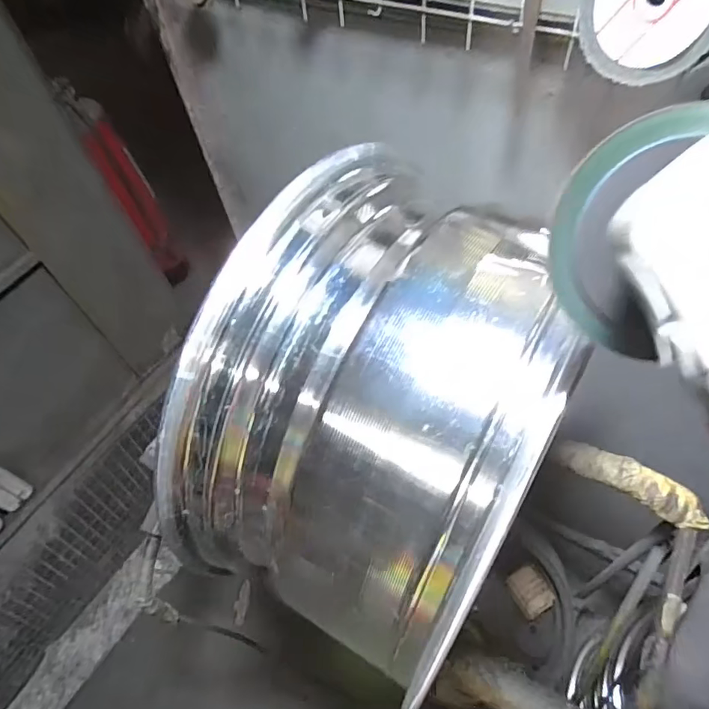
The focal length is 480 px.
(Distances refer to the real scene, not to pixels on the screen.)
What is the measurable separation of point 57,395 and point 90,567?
50.4cm

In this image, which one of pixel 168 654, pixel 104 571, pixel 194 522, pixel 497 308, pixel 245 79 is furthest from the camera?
pixel 104 571

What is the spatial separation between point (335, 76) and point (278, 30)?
0.317ft

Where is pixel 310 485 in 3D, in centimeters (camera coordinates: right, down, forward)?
(-2.9, 9.2, 32.2)

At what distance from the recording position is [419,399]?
0.955 feet

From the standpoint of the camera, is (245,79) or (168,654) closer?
(245,79)

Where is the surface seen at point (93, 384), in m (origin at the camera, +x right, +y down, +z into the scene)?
(-0.787, 0.107, 1.509)

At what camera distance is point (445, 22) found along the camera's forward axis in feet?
1.824

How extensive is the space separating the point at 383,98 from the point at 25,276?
1.090 meters

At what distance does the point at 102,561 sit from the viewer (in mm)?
1328

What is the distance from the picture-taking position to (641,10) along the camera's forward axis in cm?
43.0

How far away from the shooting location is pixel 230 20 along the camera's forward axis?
0.758m

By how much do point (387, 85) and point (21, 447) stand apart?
4.524 ft

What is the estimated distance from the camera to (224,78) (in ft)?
2.750

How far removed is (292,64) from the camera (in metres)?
0.758

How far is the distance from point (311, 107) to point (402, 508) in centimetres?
70.6

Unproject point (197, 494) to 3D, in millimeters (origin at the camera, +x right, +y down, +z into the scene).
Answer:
(-121, 113, 374)

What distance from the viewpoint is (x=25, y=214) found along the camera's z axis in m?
1.253

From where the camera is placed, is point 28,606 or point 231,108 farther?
point 28,606

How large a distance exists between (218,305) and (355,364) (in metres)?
0.106

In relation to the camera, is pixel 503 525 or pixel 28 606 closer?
pixel 503 525

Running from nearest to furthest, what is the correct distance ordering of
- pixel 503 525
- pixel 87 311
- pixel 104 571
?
1. pixel 503 525
2. pixel 104 571
3. pixel 87 311

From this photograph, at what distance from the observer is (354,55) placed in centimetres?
68.3
